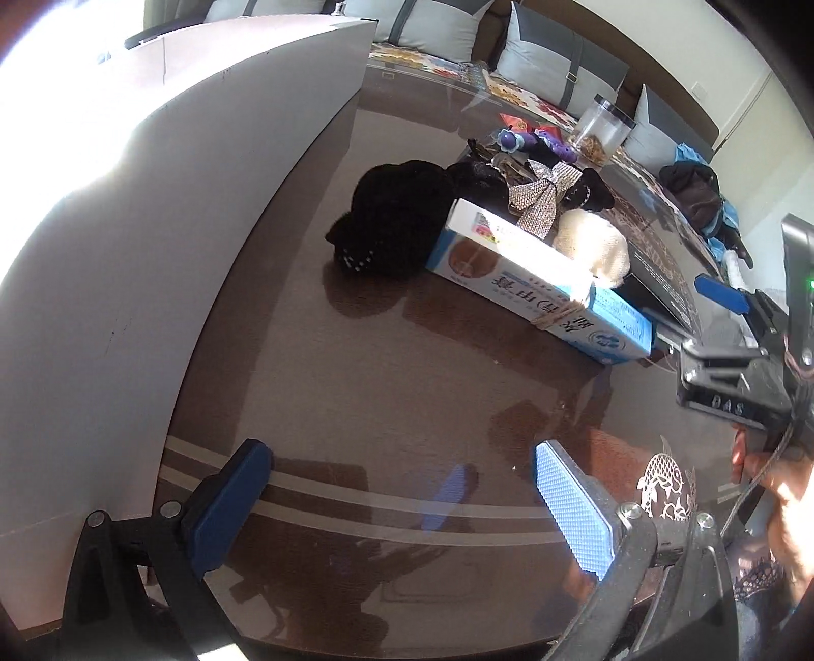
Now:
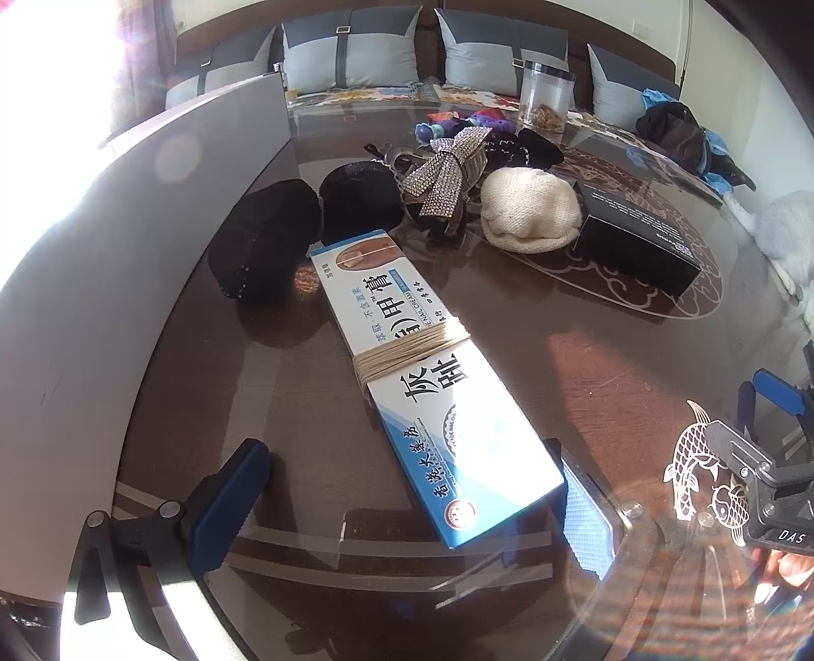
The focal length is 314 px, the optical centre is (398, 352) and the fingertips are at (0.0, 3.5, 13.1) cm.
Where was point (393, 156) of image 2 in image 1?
[497, 163]
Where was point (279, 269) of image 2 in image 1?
[406, 248]
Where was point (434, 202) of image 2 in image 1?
[531, 220]
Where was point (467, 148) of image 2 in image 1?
[564, 185]
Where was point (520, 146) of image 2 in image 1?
[584, 184]
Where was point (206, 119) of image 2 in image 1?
[307, 54]
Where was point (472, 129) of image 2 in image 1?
[566, 167]
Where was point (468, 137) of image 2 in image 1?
[566, 175]
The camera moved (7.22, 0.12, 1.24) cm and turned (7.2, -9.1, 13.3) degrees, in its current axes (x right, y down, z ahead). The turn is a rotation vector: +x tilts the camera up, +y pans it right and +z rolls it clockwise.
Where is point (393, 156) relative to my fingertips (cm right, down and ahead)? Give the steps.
In image 1: (497, 163)
Lens distortion: too large to triangulate
Depth by eye ~ 17.8 cm
Right of the camera ~ -0.4 cm
Down from the camera ~ -12.9 cm
Offset = (right, down, depth) - fingertips = (-0.4, -12.9, 17.8) - (0.0, 3.5, 13.1) = (-0.4, -16.4, 4.7) cm
Would the fingertips close on that exact spot? no
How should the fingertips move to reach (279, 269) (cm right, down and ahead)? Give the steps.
In image 1: (406, 248)
Lens distortion: small
With the camera's turn undone = (406, 248) rotated by (-7.2, 9.1, -13.3) degrees = (436, 284)
Shift in x = 436 - 279 = 157 px
Pixels from centre = 436 - 398 = 38 px
Depth = (focal length * move right - pixels from centre * move ahead) / shift = (314 * 7.22 - 38 * 1.24) / 157 = (2267.08 - 47.12) / 157 = 2219.96 / 157 = 14.1 cm
Right of the camera ~ -5.8 cm
Down from the camera ~ -4.0 cm
Offset = (right, down, depth) - fingertips = (-5.8, -4.0, 14.1) - (0.0, 3.5, 13.1) = (-5.8, -7.5, 1.0) cm
Would the fingertips close on that exact spot? no
